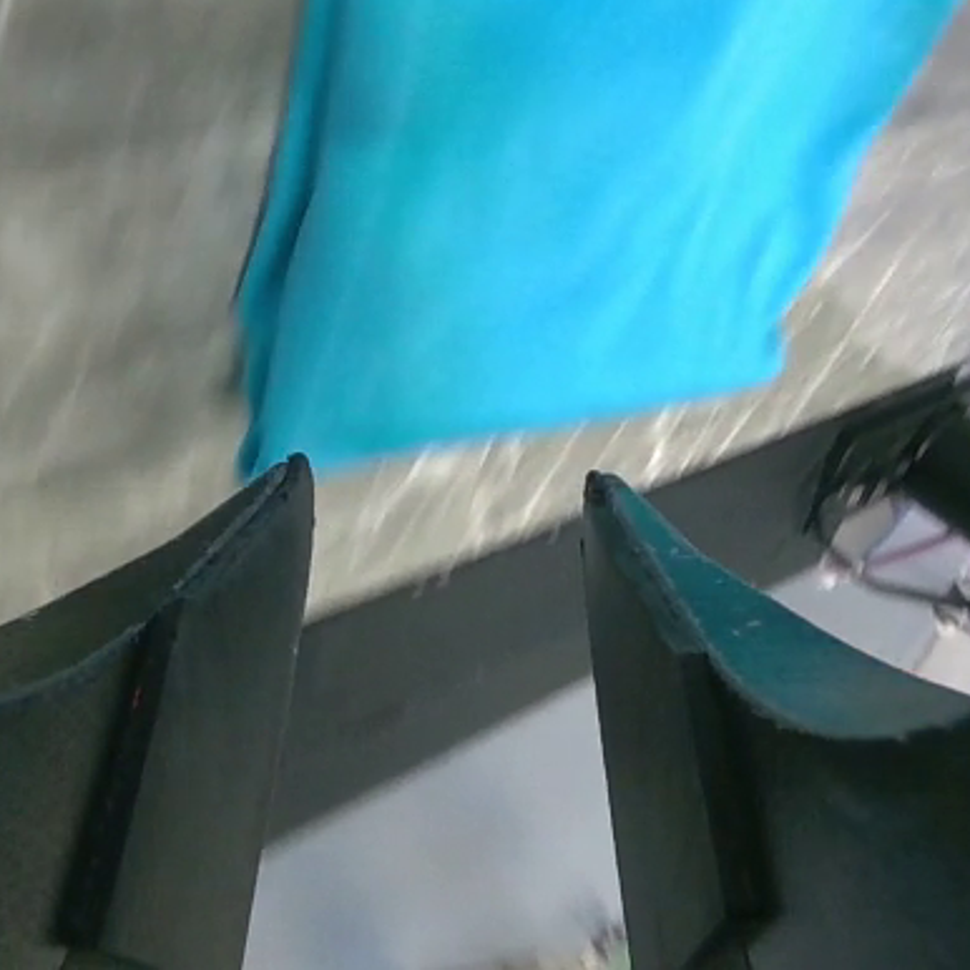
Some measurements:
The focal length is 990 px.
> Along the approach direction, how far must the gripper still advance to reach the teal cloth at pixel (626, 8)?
About 14.2 cm.
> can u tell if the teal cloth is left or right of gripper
Right.
